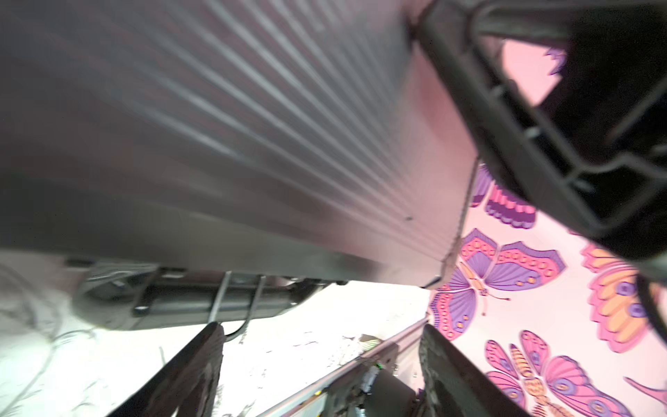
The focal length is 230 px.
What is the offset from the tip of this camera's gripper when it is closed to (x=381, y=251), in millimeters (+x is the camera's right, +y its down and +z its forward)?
(26, -31, 7)

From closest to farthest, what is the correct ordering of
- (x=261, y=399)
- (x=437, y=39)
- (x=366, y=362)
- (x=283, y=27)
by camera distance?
(x=283, y=27), (x=437, y=39), (x=261, y=399), (x=366, y=362)

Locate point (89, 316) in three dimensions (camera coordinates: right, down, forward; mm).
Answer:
(-93, 42, 93)

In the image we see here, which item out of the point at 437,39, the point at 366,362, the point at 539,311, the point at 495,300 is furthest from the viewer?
the point at 495,300

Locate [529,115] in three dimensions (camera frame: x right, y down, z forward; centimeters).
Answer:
(6.2, -2.5, 7.0)

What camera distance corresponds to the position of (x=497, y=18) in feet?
0.233

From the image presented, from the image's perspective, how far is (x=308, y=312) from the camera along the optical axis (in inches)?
9.00

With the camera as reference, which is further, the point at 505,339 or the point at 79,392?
the point at 505,339

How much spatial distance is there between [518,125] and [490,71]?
1.8 cm

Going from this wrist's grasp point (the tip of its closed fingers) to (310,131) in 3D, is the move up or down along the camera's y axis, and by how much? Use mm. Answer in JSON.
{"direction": "up", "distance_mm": 68}

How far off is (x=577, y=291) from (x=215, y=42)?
0.654m

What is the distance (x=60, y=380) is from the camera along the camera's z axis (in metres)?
0.105

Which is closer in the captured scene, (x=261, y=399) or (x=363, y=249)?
(x=363, y=249)

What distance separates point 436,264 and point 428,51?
137 millimetres

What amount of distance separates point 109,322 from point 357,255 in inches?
4.16

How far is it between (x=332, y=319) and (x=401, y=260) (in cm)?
17.4

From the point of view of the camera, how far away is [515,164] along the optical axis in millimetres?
76

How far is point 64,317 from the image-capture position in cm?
10.3

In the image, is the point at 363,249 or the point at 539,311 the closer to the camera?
the point at 363,249

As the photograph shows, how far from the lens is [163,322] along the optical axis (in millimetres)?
113

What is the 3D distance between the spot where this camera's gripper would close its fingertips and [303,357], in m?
0.169

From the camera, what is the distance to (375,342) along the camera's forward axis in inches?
14.32

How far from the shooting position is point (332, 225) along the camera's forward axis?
7.2 centimetres

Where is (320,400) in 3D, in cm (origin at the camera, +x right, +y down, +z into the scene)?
(-0.2, 21.1, 26.9)

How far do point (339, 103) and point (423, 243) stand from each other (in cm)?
10.7

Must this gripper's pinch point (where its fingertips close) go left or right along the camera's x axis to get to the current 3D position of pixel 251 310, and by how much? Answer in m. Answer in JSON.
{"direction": "left", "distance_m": 0.045}

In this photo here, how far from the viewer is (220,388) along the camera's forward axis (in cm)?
16.8
